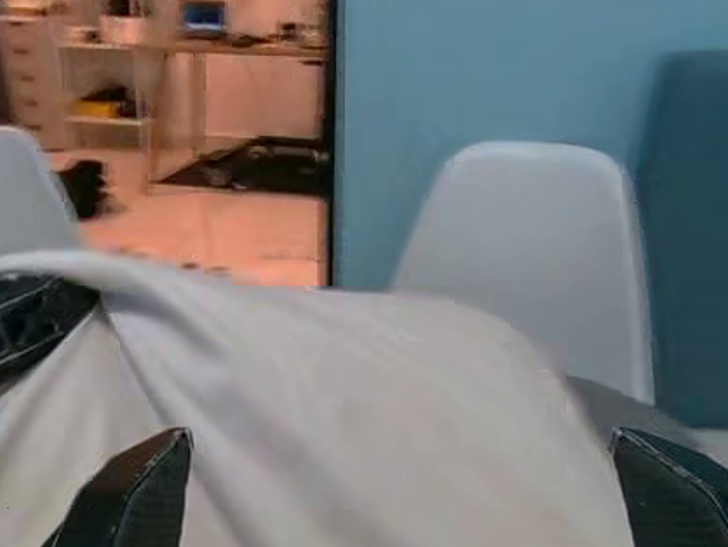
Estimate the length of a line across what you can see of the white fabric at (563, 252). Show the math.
True size ≈ 29.7 cm
Edges: (434, 189), (645, 293)
Size in pixels = sqrt((645 - 434)^2 + (293 - 189)^2) = 235 px
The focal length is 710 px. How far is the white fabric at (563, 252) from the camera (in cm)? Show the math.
Distance from the camera = focal length * true size / size in pixels = 710 * 29.7 / 235 = 89.7 cm
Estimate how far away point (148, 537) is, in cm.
9.1
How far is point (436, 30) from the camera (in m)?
0.869
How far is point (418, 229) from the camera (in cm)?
93.7
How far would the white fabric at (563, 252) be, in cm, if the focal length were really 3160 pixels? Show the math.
Distance from the camera = focal length * true size / size in pixels = 3160 * 29.7 / 235 = 399.4 cm
